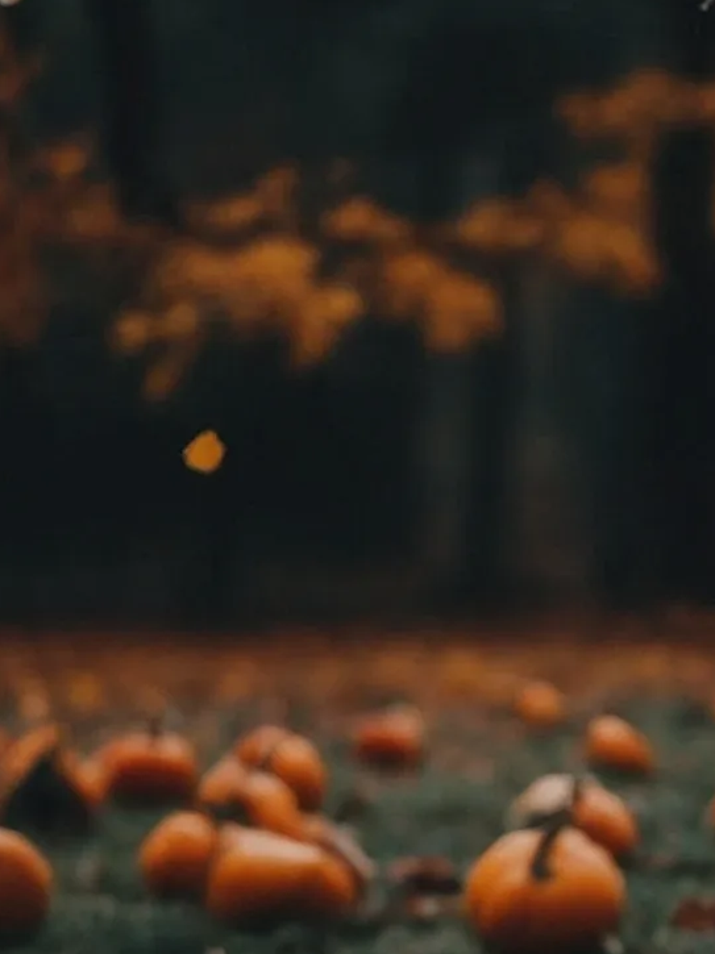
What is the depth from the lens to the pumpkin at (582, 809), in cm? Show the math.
Opposite edges: (516, 796), (640, 836)
True span parallel to the image plane ≈ 35.5 cm
Span in pixels = √((640 - 516)² + (836 - 796)²) = 130 px
Focal length ≈ 2360 px
Distance from the camera = focal length × true span / span in pixels = 2360 × 35.5 / 130 = 644.5 cm
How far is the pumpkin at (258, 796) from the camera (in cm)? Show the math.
Opposite edges: (199, 792), (305, 816)
True span parallel to the image plane ≈ 29.7 cm
Span in pixels = √((305 - 199)² + (816 - 792)²) = 109 px
Distance from the camera = focal length × true span / span in pixels = 2360 × 29.7 / 109 = 643.0 cm
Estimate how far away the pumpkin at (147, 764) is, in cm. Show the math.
Opposite edges: (94, 768), (200, 768)
True span parallel to the image plane ≈ 34.0 cm
Span in pixels = 200 - 94 = 106 px
Distance from the camera = focal length × true span / span in pixels = 2360 × 34.0 / 106 = 757.0 cm
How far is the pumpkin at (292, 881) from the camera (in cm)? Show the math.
Opposite edges: (209, 870), (361, 895)
True span parallel to the image plane ≈ 38.1 cm
Span in pixels = √((361 - 209)² + (895 - 870)²) = 154 px
Distance from the camera = focal length × true span / span in pixels = 2360 × 38.1 / 154 = 583.9 cm
